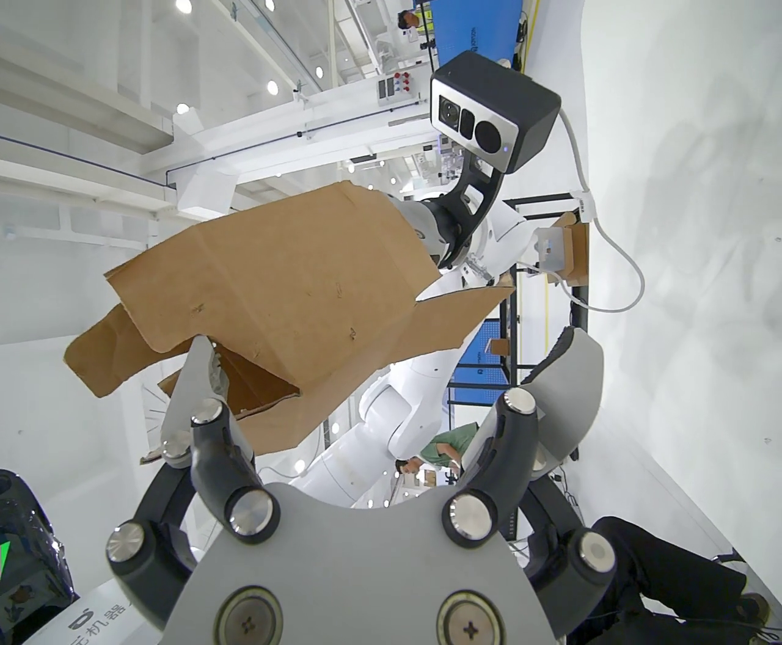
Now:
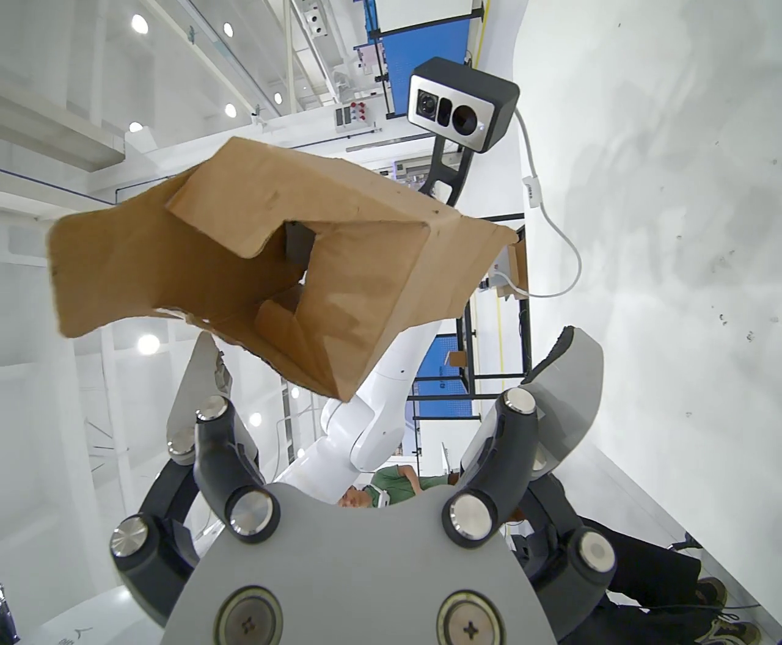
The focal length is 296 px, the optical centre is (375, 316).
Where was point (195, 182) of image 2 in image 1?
moved
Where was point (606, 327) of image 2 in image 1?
[677, 340]
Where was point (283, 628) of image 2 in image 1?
on the gripper
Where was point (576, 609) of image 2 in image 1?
on the gripper
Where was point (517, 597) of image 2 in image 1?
on the gripper
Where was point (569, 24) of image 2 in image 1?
out of view
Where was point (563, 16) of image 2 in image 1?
out of view
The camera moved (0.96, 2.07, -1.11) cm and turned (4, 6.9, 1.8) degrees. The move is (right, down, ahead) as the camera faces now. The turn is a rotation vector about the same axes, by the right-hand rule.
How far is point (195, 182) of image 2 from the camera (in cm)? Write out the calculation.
Same point in image 1: it moved, so can't triangulate
Depth by eye ≈ 9.4 cm
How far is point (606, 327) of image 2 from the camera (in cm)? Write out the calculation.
Same point in image 1: (677, 340)
Lens distortion: too large to triangulate
Depth by eye ≈ 28.9 cm
